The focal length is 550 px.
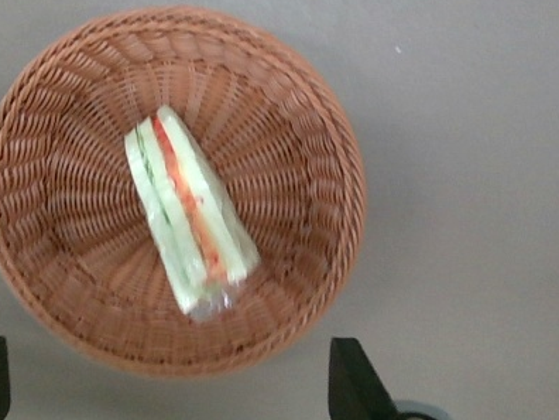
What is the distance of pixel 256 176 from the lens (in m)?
0.447

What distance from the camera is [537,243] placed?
0.499 metres

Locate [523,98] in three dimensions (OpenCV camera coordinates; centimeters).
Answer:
(19.3, -9.0, 45.6)

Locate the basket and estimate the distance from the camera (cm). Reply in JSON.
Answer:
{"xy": [41, 248], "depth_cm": 44.1}

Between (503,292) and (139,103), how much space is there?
354 millimetres

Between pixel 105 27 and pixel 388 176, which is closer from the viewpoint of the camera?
pixel 105 27

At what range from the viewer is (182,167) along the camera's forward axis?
0.379m

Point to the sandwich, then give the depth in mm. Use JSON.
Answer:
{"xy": [187, 210], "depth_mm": 370}

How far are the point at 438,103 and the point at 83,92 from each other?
28.4 centimetres

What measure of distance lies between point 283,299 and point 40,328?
0.227 metres

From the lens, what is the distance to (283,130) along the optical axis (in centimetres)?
44.1

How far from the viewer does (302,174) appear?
1.486 feet

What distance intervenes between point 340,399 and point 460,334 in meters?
0.414

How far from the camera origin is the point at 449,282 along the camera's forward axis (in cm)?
50.4

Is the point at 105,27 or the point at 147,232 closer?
the point at 105,27

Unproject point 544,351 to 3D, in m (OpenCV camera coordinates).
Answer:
(0.236, 0.125, 0.533)

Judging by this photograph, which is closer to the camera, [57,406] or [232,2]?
[232,2]

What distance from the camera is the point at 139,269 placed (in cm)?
46.7

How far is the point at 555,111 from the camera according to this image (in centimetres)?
46.2
